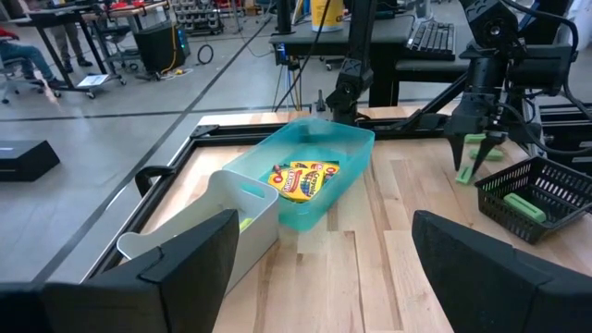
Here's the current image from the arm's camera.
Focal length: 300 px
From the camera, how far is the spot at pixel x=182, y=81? 380.6 centimetres.
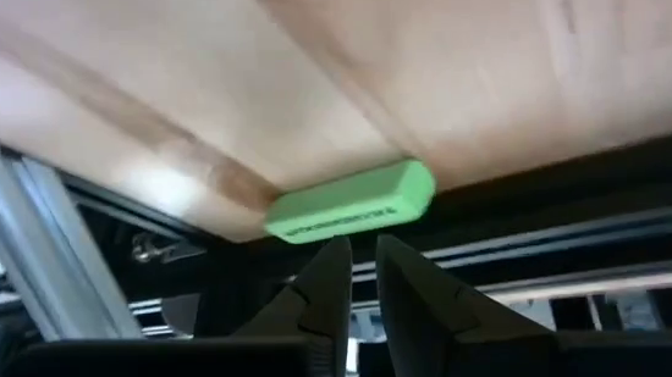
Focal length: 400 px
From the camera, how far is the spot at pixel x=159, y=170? 12.7 centimetres.
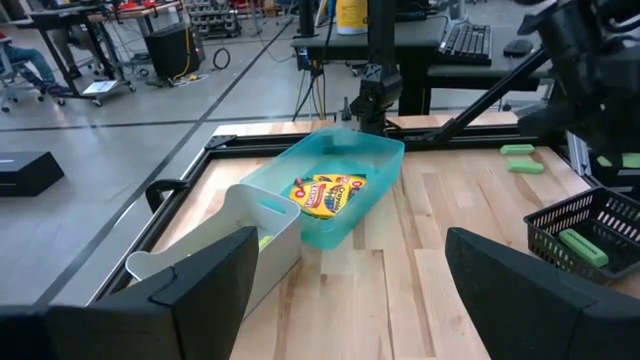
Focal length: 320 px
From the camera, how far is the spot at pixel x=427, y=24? 109.3 centimetres.
